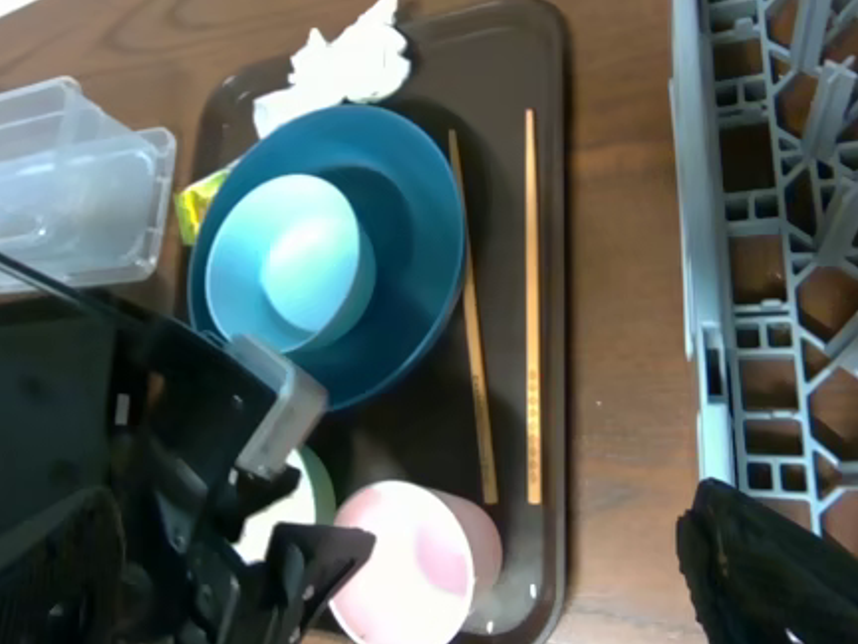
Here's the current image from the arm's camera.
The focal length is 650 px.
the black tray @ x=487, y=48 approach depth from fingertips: 0.401 meters.
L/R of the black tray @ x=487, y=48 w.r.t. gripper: Right.
